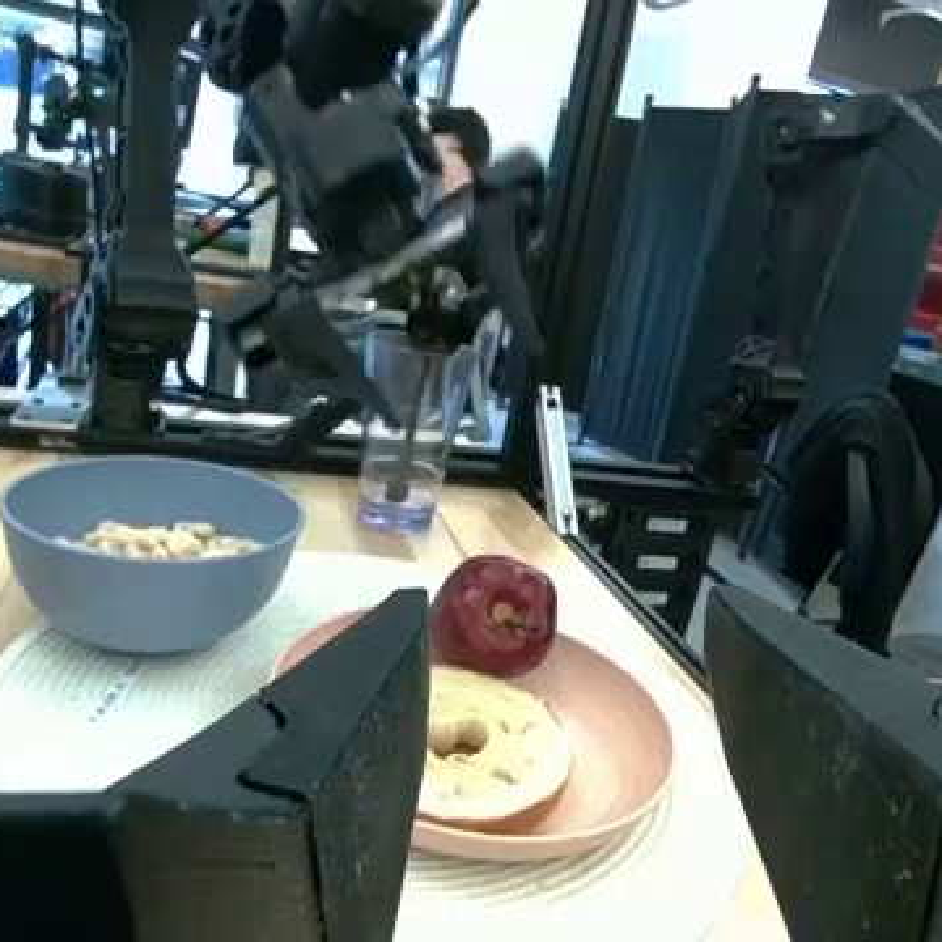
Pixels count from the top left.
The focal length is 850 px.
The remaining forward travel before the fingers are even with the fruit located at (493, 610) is 28 cm.
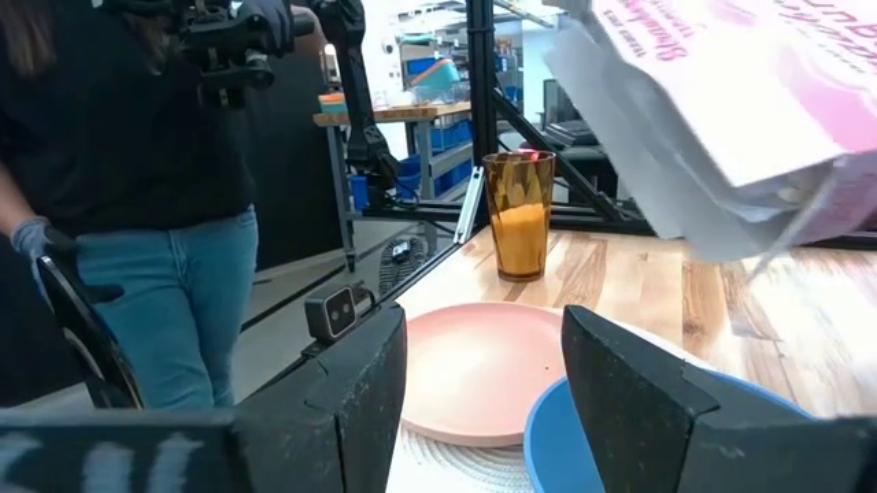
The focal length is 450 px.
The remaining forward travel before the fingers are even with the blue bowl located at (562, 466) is 9 cm.
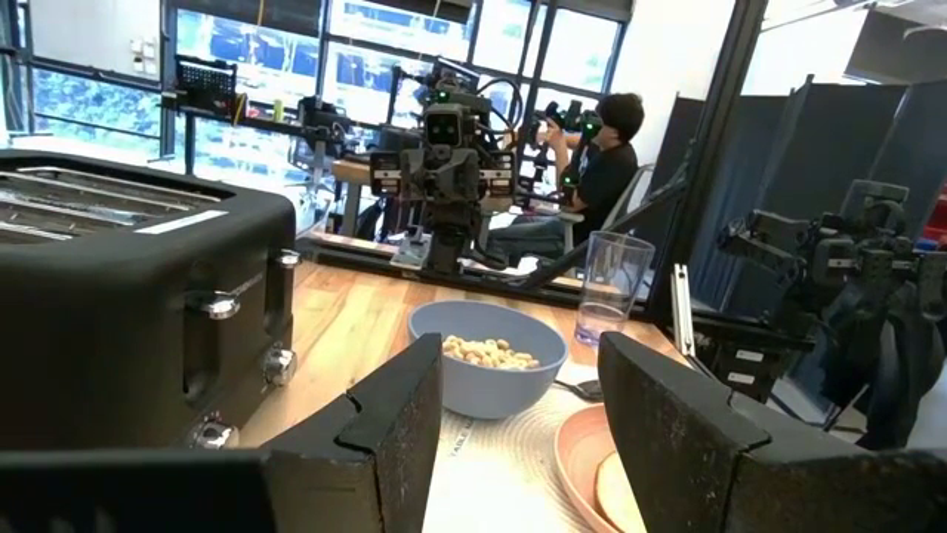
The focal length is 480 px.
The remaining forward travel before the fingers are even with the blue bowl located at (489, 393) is 24 cm.
